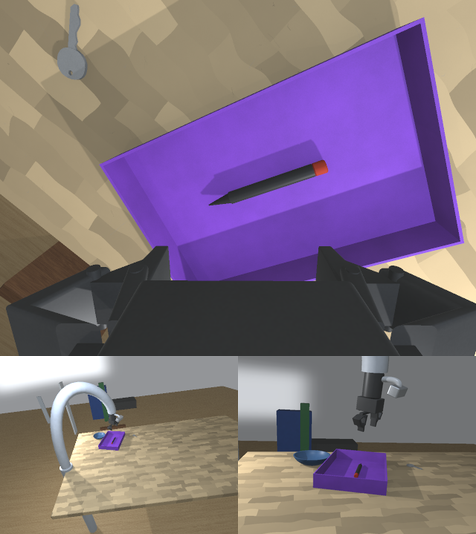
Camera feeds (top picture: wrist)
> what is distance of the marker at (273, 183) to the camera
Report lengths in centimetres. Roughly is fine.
22 centimeters from the camera.
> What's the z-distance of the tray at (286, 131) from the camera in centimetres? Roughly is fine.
Roughly 21 centimeters from the viewpoint.
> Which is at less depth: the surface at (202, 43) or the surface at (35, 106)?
The surface at (202, 43) is in front.
